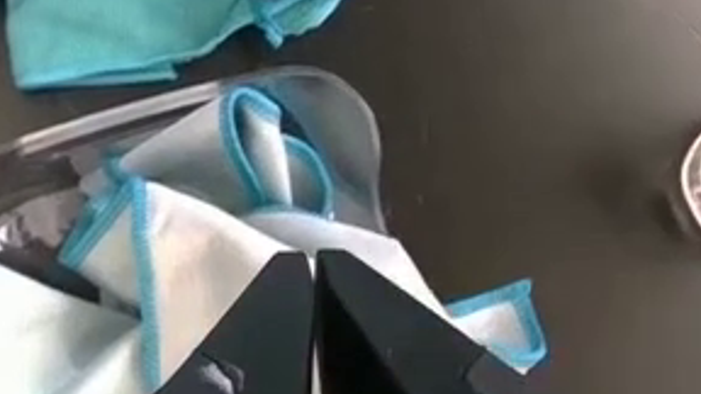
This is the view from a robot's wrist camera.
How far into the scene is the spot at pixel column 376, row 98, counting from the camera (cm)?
I'd estimate 39.8 cm.

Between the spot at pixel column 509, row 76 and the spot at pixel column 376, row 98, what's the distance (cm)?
Looks like 7.5 cm.

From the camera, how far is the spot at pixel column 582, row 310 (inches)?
It's roughly 16.8 in from the lens.

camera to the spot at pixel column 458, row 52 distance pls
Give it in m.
That's 0.413 m.

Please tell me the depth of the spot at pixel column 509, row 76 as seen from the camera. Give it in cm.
42.2 cm or so.

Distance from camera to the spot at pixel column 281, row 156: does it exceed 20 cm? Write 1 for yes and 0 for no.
1

